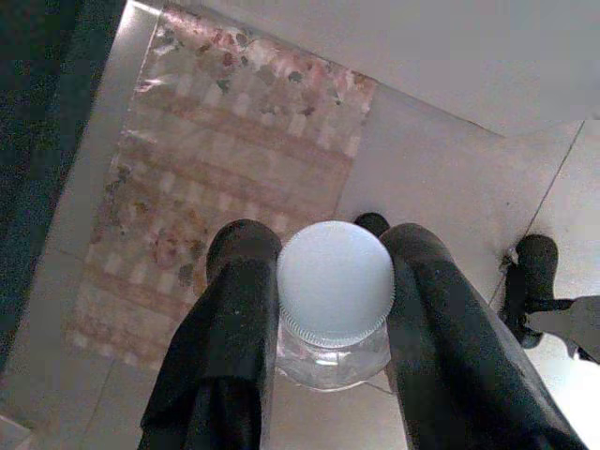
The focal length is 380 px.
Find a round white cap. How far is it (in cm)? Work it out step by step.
Pixel: (334, 282)
Opposite edges: (336, 221), (336, 347)
Span in the image = 347 - 221 = 126 px
Physical span: about 2.8 cm
Depth = focal length * physical span / span in the image = 380 * 2.8 / 126 = 8.4 cm
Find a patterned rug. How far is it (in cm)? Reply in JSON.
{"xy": [216, 159], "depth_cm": 65.3}
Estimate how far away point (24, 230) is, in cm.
67.5
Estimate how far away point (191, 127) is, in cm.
65.0
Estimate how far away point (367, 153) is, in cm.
64.0
